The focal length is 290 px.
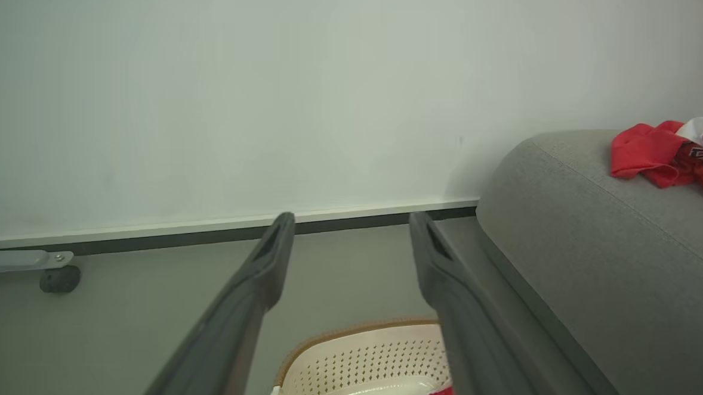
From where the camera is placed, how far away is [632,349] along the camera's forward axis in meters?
0.377

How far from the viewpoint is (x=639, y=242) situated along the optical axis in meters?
0.386

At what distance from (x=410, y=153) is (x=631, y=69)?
60.3 cm

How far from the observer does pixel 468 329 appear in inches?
3.09

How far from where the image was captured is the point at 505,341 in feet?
0.230

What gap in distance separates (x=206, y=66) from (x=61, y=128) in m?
0.275

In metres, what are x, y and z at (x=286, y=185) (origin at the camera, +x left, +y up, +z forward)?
(0.145, 0.027, 0.660)

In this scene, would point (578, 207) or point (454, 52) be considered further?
point (454, 52)

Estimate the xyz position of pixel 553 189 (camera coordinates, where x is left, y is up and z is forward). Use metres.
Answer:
(-0.357, 0.015, 0.505)

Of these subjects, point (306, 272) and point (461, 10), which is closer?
point (461, 10)

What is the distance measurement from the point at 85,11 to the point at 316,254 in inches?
23.47

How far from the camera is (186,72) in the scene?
0.490 metres

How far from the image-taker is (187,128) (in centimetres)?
53.9

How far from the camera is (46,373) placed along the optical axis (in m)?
0.427

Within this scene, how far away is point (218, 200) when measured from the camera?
0.638 m

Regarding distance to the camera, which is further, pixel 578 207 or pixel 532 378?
pixel 578 207

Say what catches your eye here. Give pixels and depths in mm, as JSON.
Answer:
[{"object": "seat", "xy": [623, 253], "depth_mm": 398}, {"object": "basket", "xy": [361, 365], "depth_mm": 439}]

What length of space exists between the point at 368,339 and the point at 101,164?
1.890 ft
